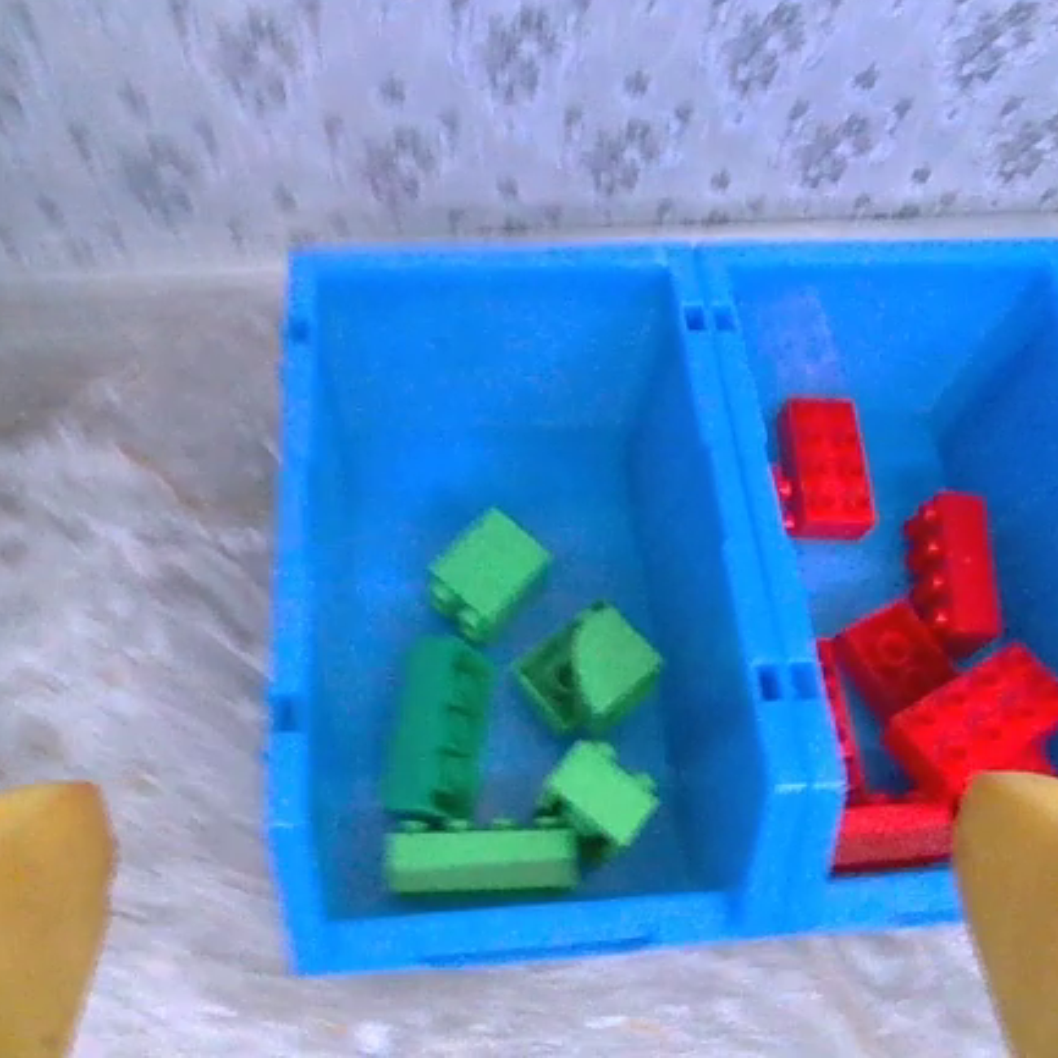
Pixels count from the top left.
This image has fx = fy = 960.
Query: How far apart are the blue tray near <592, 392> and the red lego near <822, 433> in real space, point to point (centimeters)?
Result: about 11.0 cm
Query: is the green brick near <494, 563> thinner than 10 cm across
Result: yep
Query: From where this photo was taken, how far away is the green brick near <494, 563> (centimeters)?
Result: about 38.2 cm
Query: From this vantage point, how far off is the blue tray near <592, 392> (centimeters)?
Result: about 41.3 cm
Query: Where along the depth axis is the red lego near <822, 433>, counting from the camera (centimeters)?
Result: about 43.5 cm
